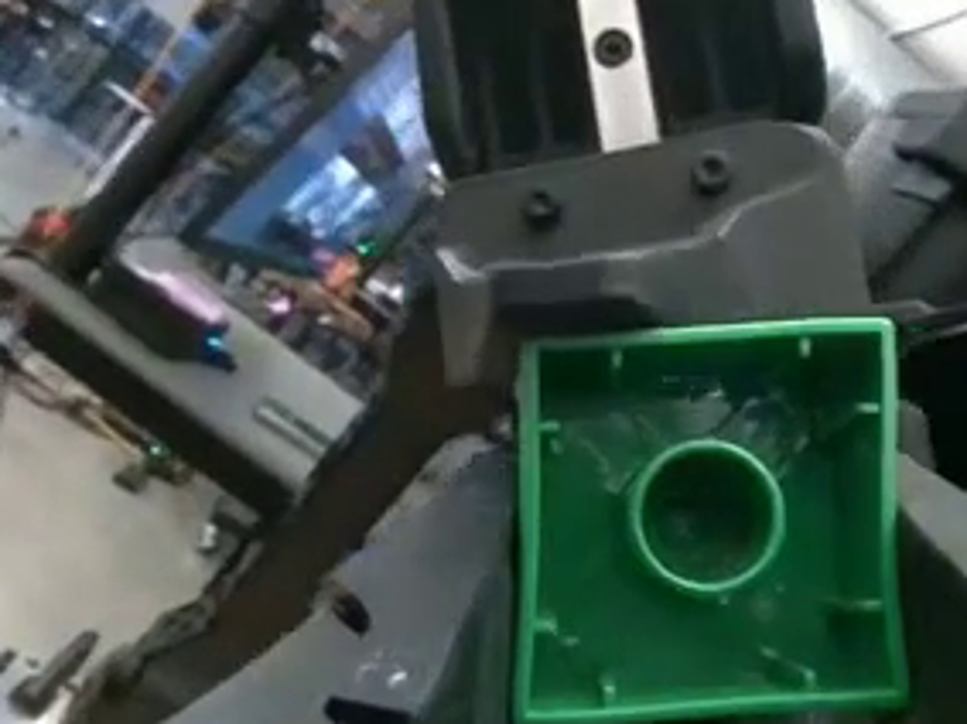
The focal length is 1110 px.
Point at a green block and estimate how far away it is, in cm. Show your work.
Position in the image: (709, 432)
Edge pixels: (699, 331), (713, 716)
Span in pixels = √((713 − 699)² + (716 − 331)²) = 385 px
True span ≈ 3.2 cm
Depth = focal length × true span ÷ span in pixels = 1110 × 3.2 ÷ 385 = 9.2 cm
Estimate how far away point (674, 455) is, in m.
0.10
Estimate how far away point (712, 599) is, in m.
0.09
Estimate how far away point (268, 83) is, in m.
1.17
